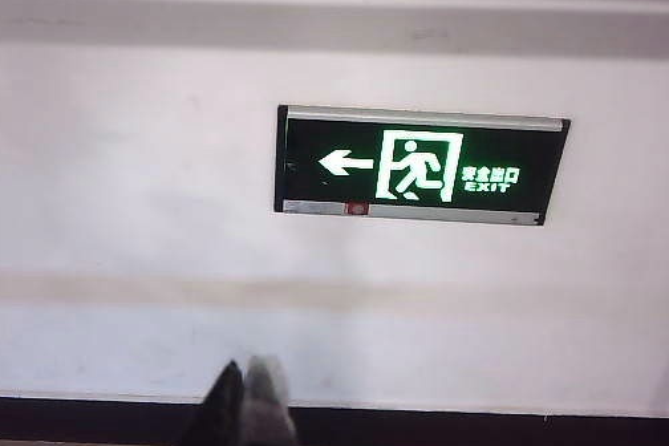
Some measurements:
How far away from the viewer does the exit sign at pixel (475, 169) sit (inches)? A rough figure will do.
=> 33
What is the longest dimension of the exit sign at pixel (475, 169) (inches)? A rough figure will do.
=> 15
